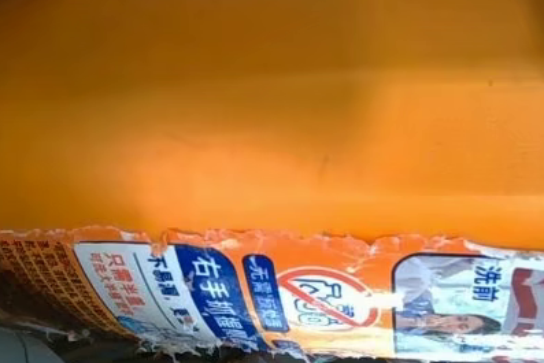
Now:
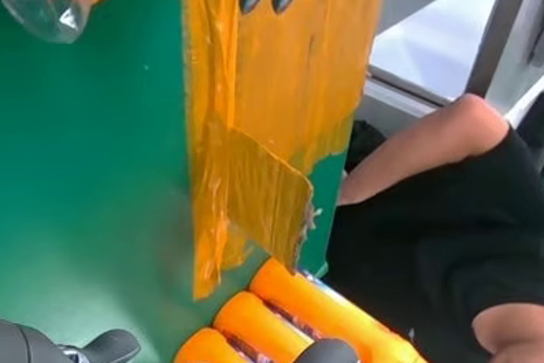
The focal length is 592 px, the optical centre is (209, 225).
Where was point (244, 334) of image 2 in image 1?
out of view
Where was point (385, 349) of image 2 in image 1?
out of view
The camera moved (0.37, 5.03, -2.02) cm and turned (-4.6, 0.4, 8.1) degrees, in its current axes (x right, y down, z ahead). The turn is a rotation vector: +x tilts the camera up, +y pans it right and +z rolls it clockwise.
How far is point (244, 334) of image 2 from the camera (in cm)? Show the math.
Same point in image 1: out of view, so can't triangulate
Estimated depth ≈ 80.3 cm
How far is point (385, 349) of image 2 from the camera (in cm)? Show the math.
Same point in image 1: out of view, so can't triangulate
Estimated depth ≈ 76.4 cm
